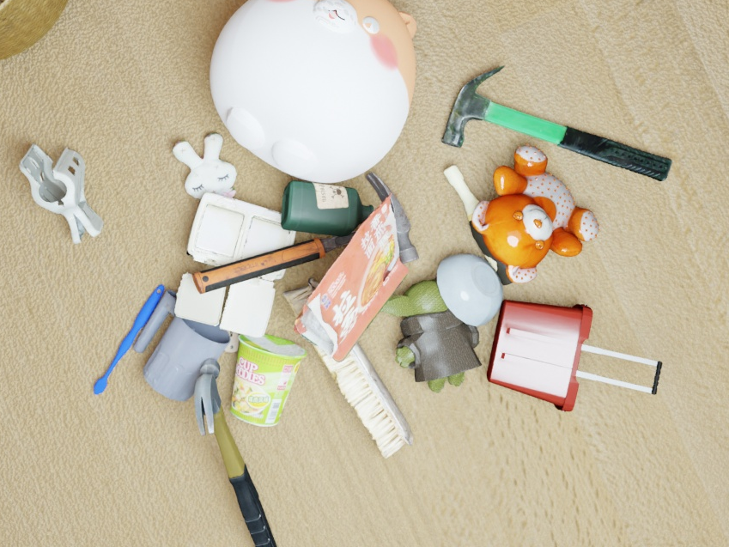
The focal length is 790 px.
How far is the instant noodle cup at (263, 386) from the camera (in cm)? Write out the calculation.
Edges: (267, 335), (267, 426)
Real size ≈ 12.7 cm
Size in the image = 426 - 335 = 91 px
Depth = focal length · real size / size in the image = 790 · 12.7 / 91 = 110.3 cm
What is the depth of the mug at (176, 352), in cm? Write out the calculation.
Edges: (212, 325), (161, 395)
Real size ≈ 12.0 cm
Size in the image = √((212 - 161)² + (395 - 325)²) = 87 px
Depth = focal length · real size / size in the image = 790 · 12.0 / 87 = 109.0 cm
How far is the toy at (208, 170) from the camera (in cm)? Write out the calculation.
Edges: (210, 133), (231, 198)
Real size ≈ 9.8 cm
Size in the image = √((231 - 210)² + (198 - 133)²) = 68 px
Depth = focal length · real size / size in the image = 790 · 9.8 / 68 = 113.9 cm
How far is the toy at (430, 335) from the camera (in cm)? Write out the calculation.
Edges: (392, 297), (464, 379)
Real size ≈ 15.2 cm
Size in the image = √((464 - 392)² + (379 - 297)²) = 109 px
Depth = focal length · real size / size in the image = 790 · 15.2 / 109 = 110.2 cm
